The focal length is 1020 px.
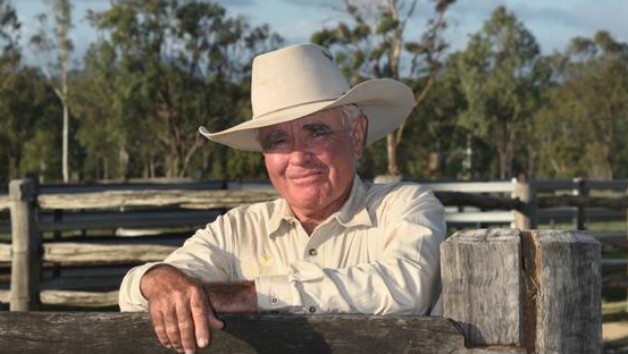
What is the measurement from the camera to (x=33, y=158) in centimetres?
7160

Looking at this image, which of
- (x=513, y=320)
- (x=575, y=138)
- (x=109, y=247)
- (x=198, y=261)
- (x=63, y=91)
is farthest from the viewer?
(x=575, y=138)

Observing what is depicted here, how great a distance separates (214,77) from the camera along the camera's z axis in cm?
4783

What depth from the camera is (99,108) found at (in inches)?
2558

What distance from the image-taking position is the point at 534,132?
76300 millimetres

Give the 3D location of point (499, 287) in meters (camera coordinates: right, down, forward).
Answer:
(0.32, 0.19, 1.78)

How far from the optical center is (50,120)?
75812 millimetres

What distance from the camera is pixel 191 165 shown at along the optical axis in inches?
2494

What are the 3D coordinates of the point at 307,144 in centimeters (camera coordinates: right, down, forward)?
(-2, -9, 291)

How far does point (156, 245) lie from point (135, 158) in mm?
68200

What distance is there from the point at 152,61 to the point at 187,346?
148 ft

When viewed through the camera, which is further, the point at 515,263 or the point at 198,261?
the point at 198,261

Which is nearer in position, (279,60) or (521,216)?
(279,60)

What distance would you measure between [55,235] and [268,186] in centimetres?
622

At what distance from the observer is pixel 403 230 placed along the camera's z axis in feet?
7.97

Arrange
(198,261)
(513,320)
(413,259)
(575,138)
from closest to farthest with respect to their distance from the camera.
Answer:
(513,320) → (413,259) → (198,261) → (575,138)

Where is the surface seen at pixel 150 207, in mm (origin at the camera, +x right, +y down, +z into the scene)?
(-1718, 316, 10661)

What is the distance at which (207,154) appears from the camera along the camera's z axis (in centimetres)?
5142

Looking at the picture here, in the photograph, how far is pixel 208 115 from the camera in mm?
48219

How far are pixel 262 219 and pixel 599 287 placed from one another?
1279mm

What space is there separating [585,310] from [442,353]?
0.86 feet

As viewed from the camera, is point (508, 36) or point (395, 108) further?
point (508, 36)

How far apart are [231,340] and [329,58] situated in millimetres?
1340
